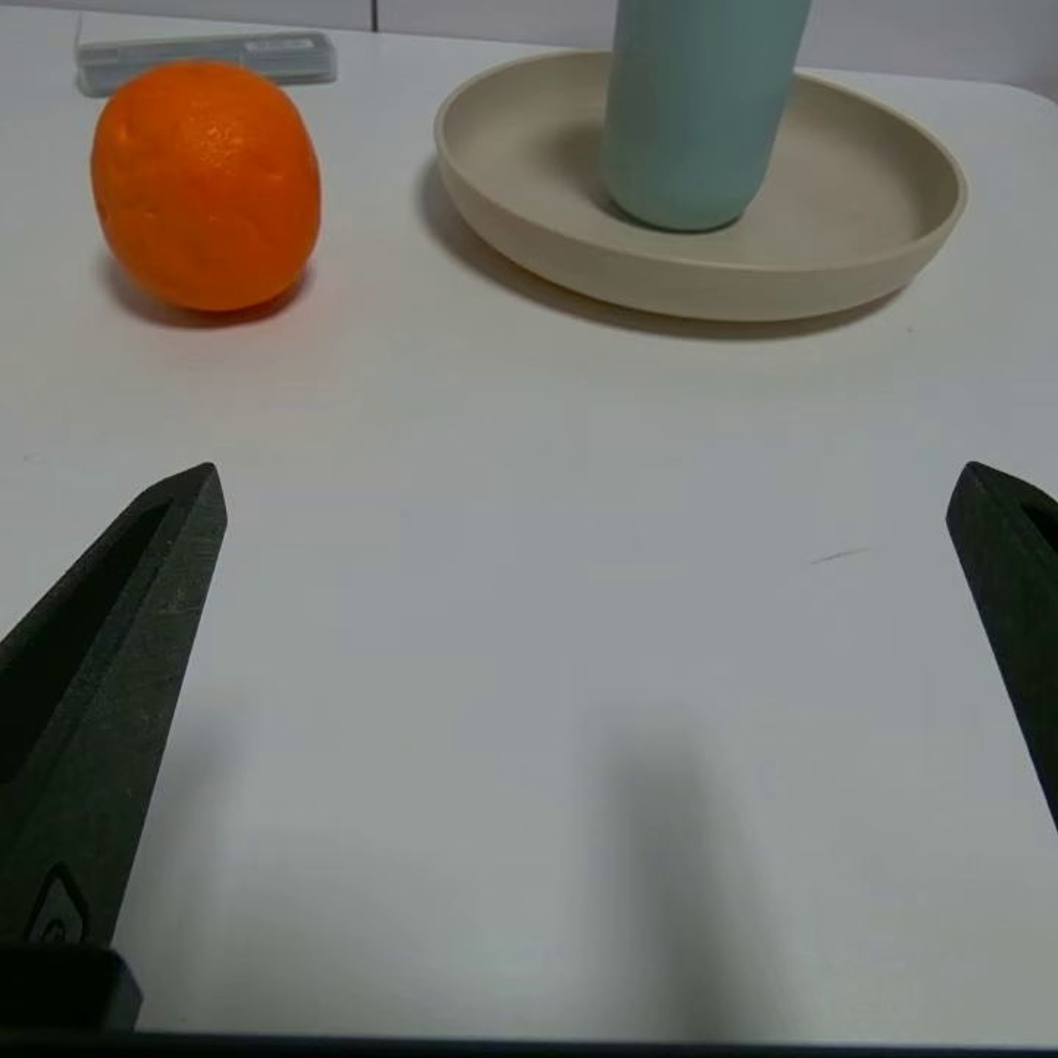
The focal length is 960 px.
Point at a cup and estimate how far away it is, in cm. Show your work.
Location: (700, 49)
Endpoints: (608, 101), (779, 119)
Span in the image = √((779 − 608)² + (119 − 101)²) = 172 px
Physical span ≈ 6.5 cm
Distance = focal length × physical span ÷ span in the image = 960 × 6.5 ÷ 172 = 36.3 cm
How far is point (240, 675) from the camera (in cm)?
22.1
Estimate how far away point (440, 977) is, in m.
0.172
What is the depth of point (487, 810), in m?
0.199
